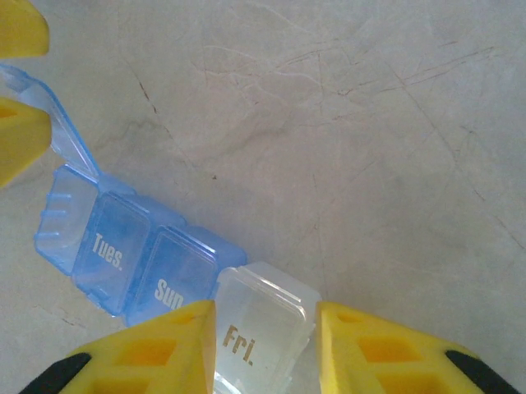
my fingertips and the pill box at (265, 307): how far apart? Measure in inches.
about 0.2 in

